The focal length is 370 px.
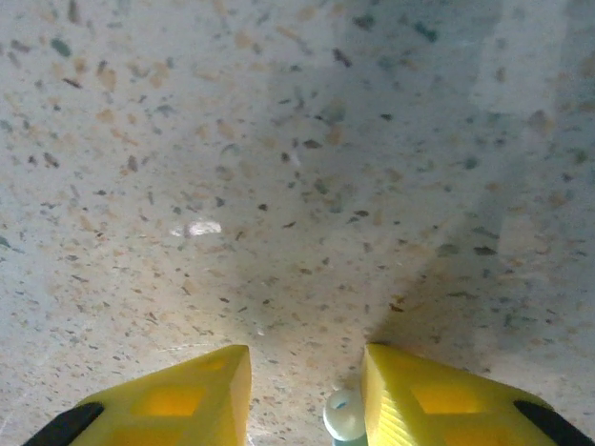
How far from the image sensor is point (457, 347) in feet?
0.27

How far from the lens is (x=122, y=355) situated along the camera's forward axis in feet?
0.38

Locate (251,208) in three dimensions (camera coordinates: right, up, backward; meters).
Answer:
(-0.009, 0.003, -0.073)

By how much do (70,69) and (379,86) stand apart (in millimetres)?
53

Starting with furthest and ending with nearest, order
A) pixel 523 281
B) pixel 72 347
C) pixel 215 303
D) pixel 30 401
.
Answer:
pixel 30 401 → pixel 72 347 → pixel 215 303 → pixel 523 281

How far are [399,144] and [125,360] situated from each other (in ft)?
0.35

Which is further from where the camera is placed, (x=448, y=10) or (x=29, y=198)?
(x=29, y=198)

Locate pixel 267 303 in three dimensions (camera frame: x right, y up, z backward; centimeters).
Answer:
(-0.7, -1.9, -8.8)

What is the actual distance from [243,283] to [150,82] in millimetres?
46

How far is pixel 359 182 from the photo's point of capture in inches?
2.58

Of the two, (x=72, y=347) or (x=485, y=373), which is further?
(x=72, y=347)

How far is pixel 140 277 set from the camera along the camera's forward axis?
0.09 m

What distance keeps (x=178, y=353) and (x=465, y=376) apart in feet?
0.25

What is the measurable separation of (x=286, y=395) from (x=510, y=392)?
2.49 inches

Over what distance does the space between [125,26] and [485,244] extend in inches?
2.80

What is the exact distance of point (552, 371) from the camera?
0.267 feet

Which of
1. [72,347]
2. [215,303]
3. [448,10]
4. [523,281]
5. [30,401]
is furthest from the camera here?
[30,401]

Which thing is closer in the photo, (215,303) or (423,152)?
(423,152)

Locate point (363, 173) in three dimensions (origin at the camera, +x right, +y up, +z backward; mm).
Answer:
(11, 8, -64)

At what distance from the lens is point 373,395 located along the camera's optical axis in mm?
78

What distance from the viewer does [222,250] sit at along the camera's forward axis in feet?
0.27

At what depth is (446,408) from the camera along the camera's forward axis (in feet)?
0.23

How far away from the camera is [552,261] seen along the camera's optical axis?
2.62 inches
